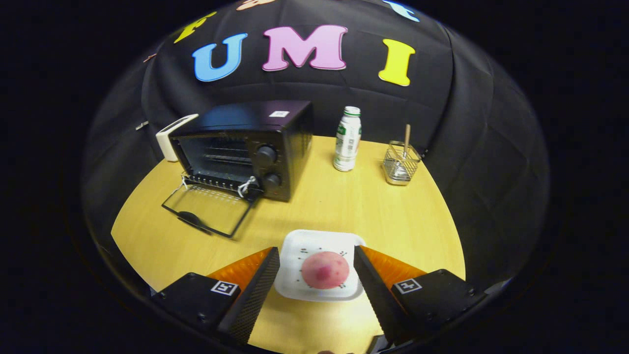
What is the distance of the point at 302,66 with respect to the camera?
1.649ft

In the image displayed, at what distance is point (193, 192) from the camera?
0.369 meters

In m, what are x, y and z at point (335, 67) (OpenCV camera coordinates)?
(0.075, -0.564, 0.508)

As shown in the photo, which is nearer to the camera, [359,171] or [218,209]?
[218,209]

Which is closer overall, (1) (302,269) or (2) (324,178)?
(1) (302,269)

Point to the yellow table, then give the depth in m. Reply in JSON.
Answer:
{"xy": [393, 216], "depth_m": 0.336}

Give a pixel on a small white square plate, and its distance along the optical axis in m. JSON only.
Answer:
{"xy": [295, 290], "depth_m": 0.209}

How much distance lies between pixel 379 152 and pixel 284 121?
0.419 metres

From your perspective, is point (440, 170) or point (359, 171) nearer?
point (359, 171)

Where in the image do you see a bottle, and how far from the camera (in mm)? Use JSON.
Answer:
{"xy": [348, 139], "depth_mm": 398}

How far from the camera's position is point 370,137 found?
2.536ft

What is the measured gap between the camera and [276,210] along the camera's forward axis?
13.58 inches

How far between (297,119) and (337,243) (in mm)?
287

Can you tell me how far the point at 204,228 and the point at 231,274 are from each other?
0.836 ft

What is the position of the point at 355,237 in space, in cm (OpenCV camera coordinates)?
(7.1, 12.0, 29.2)

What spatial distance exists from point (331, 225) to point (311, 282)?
0.452 feet

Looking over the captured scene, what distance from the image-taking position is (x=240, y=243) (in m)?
0.275

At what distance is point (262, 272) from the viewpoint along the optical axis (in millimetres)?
93

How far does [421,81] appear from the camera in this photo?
0.504m

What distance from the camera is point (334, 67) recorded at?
1.667 feet

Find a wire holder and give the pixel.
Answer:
(400, 165)
